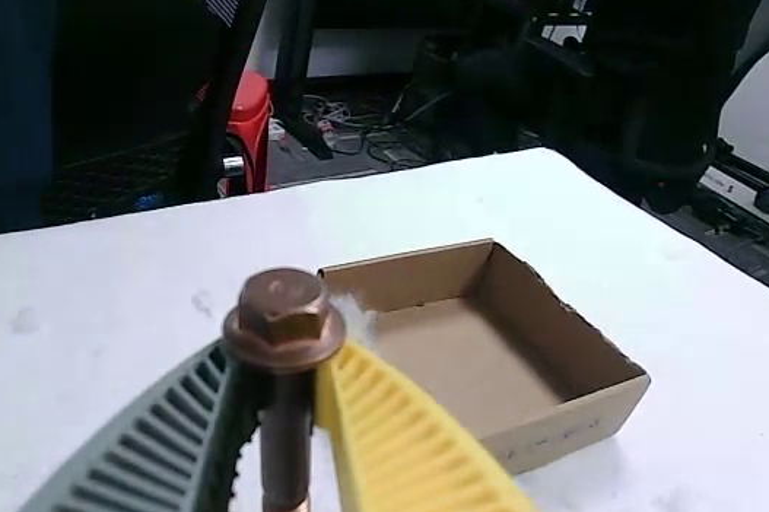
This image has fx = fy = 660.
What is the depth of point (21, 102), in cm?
56.9
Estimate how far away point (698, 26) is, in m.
1.58
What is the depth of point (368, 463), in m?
0.09
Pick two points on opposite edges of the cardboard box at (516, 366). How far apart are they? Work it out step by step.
Real size ≈ 18.2 cm
Edges: (394, 257), (598, 440)
Size in pixels = √((598 − 394)² + (440 − 257)²) = 274 px
